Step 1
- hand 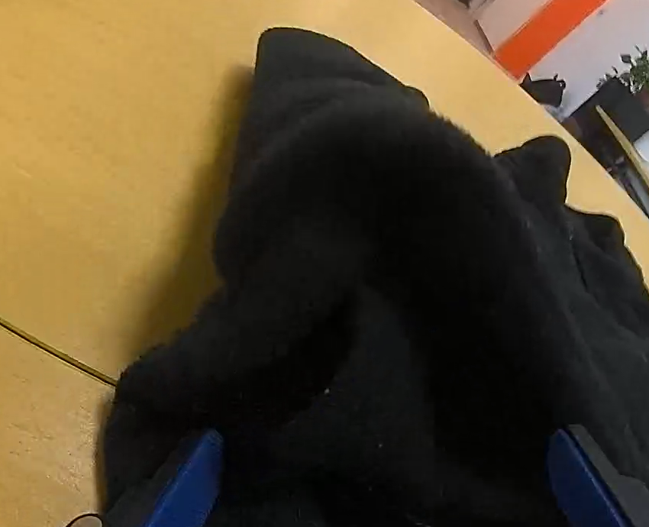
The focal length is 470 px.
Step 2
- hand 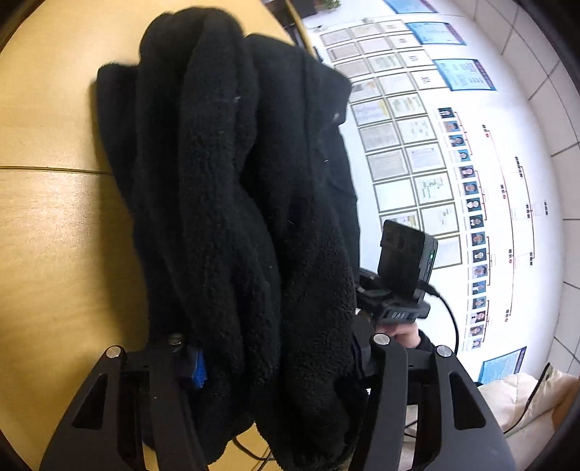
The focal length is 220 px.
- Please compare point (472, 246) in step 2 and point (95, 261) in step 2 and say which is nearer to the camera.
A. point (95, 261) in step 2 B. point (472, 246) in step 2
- A. point (95, 261) in step 2
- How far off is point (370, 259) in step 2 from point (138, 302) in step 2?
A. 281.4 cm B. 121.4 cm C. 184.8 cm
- C. 184.8 cm
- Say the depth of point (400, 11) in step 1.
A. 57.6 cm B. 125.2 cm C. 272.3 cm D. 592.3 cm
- A. 57.6 cm
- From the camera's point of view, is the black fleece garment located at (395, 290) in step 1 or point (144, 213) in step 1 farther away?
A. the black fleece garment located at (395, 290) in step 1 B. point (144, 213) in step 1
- B. point (144, 213) in step 1
